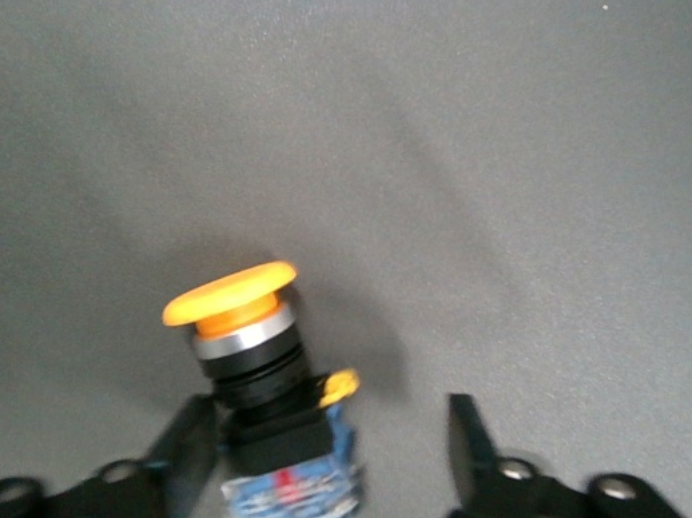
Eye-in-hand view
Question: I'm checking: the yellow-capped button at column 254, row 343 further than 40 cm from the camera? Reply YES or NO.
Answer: NO.

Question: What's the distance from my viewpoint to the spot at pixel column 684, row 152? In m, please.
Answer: 0.18

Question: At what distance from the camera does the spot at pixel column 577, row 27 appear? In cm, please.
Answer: 17

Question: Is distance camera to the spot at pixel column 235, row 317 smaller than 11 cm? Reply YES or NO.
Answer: NO.

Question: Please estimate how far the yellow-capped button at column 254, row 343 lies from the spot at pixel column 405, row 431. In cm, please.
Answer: 7

